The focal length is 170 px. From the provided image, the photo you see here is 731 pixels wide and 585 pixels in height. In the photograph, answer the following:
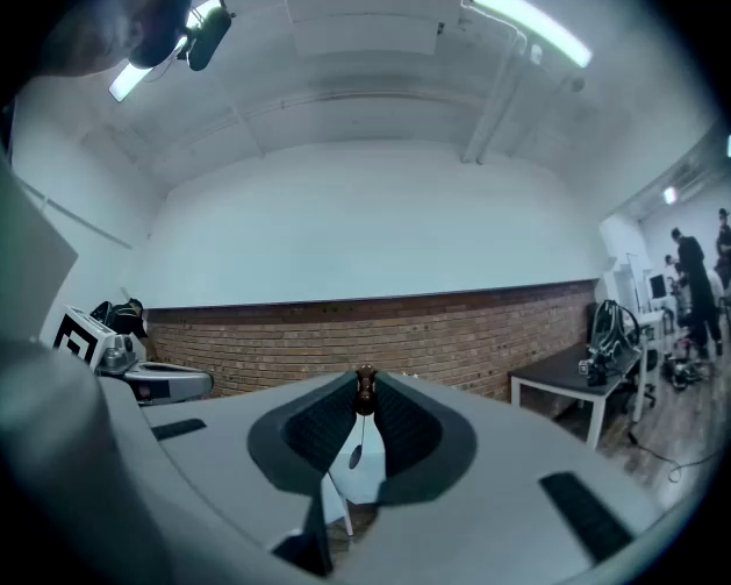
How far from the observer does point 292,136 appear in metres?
1.333

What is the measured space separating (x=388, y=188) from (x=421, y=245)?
565 millimetres

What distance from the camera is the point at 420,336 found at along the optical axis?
1.187m

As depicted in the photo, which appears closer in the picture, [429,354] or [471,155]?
[429,354]

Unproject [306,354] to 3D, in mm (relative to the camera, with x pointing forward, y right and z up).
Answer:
(1171, -419, -438)

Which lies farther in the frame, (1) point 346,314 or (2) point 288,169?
(2) point 288,169

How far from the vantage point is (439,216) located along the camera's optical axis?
1.236 m

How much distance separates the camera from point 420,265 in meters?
1.153

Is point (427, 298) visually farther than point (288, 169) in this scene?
No

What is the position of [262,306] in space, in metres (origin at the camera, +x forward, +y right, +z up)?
(1.248, -0.805, -0.111)

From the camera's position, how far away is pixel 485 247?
3.868 ft

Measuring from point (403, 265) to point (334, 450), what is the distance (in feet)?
3.765

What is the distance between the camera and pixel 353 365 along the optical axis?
45.32 inches

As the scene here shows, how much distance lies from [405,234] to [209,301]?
1.605 meters

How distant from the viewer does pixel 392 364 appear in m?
1.150

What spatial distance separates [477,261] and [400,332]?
77.1cm

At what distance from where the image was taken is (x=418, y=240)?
1.194m

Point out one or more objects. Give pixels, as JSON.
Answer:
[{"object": "thin spoon", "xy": [357, 450]}]
